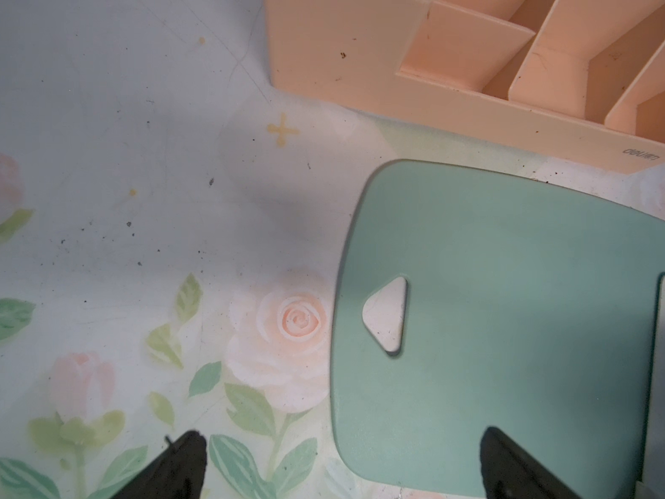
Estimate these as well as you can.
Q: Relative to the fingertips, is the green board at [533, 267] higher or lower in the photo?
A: higher
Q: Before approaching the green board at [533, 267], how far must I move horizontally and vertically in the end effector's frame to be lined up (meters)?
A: right by 0.161 meters; down by 0.027 meters
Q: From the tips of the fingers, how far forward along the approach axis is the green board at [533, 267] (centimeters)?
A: 15.3 centimeters
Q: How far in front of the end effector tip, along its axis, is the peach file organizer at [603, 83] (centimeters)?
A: 18.6 centimeters
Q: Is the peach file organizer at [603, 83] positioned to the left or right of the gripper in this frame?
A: right
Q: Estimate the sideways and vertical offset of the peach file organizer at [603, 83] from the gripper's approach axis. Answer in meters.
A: right by 0.195 meters; up by 0.103 meters
